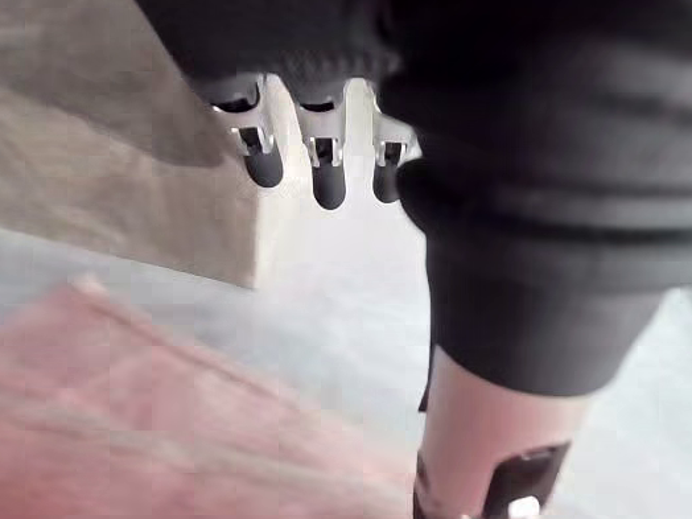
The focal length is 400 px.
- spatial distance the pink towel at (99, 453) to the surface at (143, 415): 14 millimeters
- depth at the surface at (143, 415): 130 millimeters
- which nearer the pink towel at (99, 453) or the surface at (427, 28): the surface at (427, 28)
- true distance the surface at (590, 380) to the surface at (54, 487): 132 millimeters
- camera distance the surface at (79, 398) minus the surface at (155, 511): 21 millimeters
